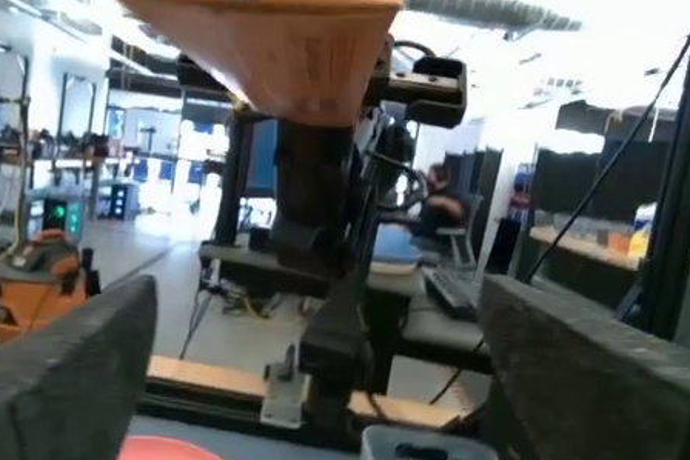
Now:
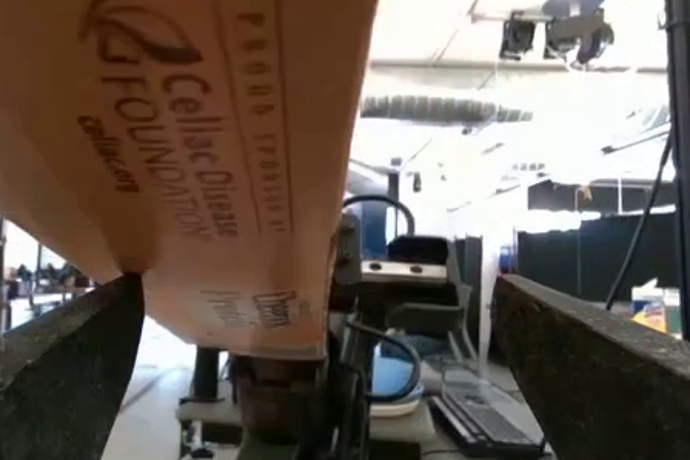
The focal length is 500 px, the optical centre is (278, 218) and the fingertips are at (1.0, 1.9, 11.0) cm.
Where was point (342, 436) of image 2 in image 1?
[354, 228]
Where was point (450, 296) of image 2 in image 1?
[456, 100]
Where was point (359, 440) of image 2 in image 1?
[366, 235]
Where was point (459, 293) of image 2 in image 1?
[464, 99]
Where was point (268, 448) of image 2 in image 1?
[295, 226]
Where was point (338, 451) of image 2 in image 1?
[349, 239]
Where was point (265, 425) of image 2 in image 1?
[295, 205]
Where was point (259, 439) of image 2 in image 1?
[288, 219]
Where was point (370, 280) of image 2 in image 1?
[395, 86]
